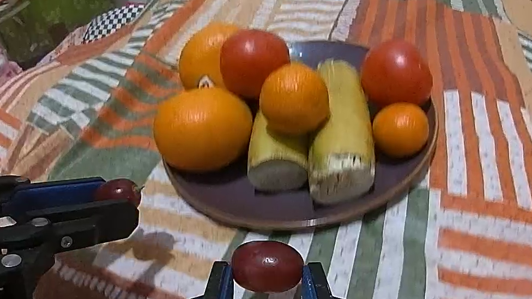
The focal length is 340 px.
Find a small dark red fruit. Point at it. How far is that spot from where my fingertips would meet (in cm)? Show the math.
Where the fingertips would meet: pixel (266, 285), depth: about 12.9 cm
Small dark red fruit: pixel (266, 267), depth: about 12.3 cm
Forward = object depth - fingertip depth = 12.3 - 12.9 = -0.6 cm
Right of the fingertips: about 0.0 cm
Down from the fingertips: about -0.9 cm
Distance = sqrt(forward^2 + right^2 + down^2) = sqrt((-0.6)^2 + 0.0^2 + (-0.9)^2) = 1.1 cm
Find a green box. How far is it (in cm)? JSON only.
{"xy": [32, 26], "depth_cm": 106.8}
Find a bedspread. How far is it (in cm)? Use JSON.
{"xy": [529, 252], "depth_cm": 14.2}
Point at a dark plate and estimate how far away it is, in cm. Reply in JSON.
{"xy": [223, 193], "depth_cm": 20.5}
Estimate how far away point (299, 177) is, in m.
0.191
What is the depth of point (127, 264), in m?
0.183
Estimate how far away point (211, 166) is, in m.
0.201
